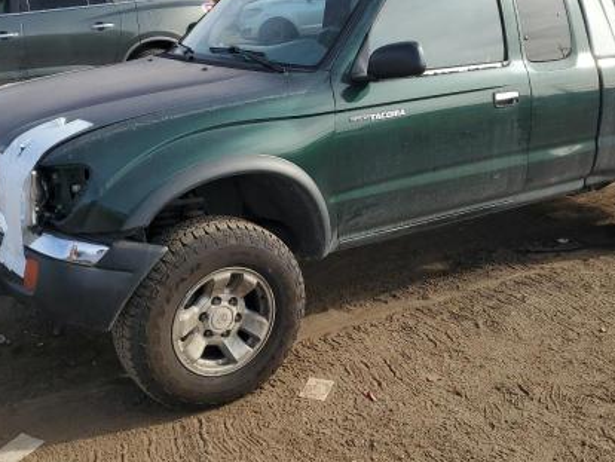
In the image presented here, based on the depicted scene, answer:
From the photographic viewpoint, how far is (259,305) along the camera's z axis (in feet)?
11.3

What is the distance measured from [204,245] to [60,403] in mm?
986

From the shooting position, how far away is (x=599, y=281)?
15.2 feet

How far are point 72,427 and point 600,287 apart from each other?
119 inches

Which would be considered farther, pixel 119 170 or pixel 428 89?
pixel 428 89

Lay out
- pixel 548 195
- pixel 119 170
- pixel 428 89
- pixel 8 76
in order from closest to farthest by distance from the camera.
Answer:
1. pixel 119 170
2. pixel 428 89
3. pixel 548 195
4. pixel 8 76

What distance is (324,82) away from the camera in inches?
139

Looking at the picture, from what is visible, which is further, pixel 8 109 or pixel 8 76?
pixel 8 76

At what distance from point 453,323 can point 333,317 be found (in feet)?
2.13

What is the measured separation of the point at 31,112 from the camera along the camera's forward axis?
3428 millimetres

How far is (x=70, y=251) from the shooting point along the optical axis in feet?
9.84

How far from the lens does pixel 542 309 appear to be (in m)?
4.25

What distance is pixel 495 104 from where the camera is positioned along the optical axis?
402 centimetres

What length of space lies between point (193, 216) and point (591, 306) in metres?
2.29

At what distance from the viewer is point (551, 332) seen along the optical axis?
4.00 meters

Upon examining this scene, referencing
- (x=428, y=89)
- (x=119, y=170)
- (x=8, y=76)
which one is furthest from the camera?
(x=8, y=76)

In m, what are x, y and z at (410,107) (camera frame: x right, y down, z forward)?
(0.50, -0.60, 3.74)

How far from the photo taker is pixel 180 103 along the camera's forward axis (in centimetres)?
331

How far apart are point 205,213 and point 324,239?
0.57m

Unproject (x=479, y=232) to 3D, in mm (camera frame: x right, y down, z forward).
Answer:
(1230, 10, 5516)

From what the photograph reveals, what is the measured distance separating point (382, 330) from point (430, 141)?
101cm

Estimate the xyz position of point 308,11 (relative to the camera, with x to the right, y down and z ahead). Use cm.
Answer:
(0, -114, 399)
